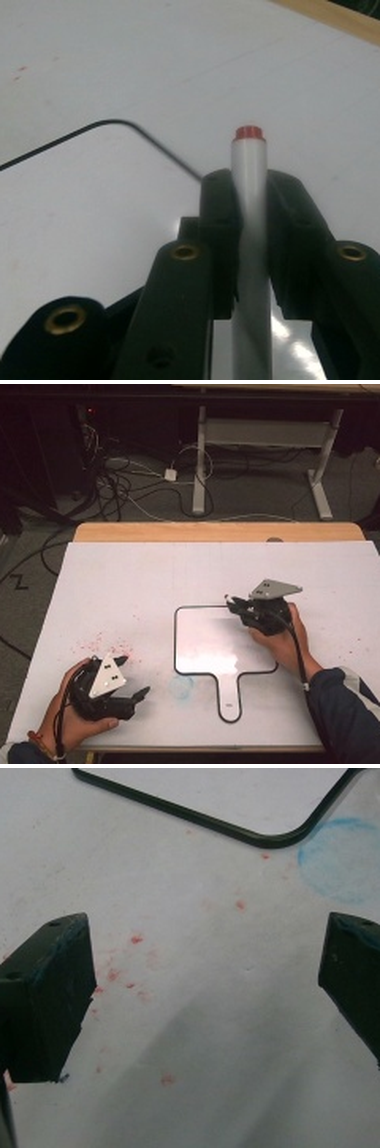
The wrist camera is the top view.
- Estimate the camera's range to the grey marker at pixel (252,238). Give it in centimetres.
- 9.2 cm
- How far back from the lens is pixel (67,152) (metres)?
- 0.187 m
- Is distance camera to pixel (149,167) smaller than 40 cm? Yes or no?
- yes
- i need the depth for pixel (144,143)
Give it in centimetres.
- 19.2 cm
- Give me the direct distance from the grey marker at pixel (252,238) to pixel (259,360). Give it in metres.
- 0.032 m
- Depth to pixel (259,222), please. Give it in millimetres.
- 92 mm
